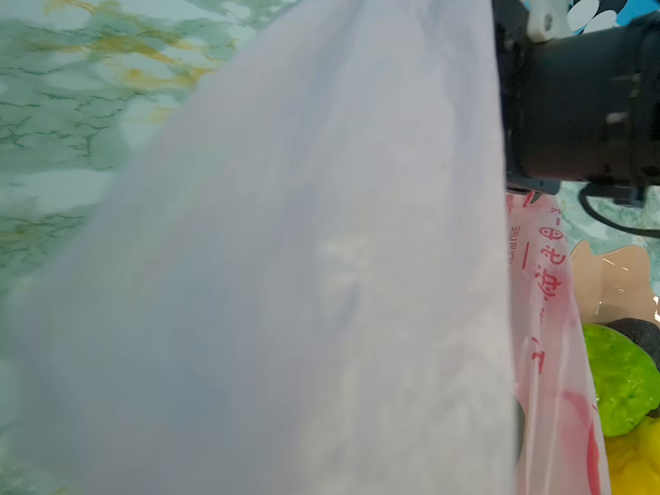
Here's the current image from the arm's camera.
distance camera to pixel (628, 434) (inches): 8
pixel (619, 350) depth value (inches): 8
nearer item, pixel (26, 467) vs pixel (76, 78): pixel (26, 467)
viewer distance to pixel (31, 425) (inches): 7
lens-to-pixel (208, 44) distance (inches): 10
